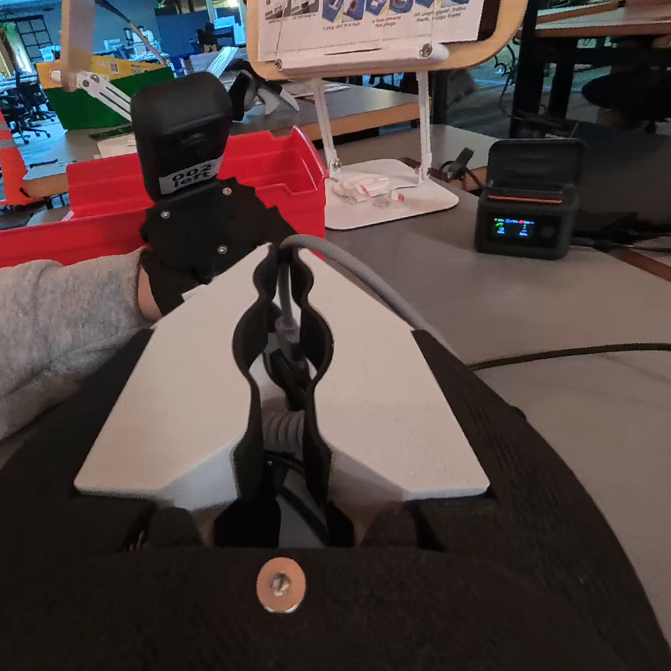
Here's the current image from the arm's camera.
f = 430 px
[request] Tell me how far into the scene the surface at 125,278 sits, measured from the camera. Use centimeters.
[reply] 27.6
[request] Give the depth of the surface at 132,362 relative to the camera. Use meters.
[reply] 0.084
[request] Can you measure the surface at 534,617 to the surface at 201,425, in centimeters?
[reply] 5.1
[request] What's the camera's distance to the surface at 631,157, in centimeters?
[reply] 47.0
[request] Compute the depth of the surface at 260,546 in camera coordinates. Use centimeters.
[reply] 21.2
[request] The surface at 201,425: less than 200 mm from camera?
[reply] yes
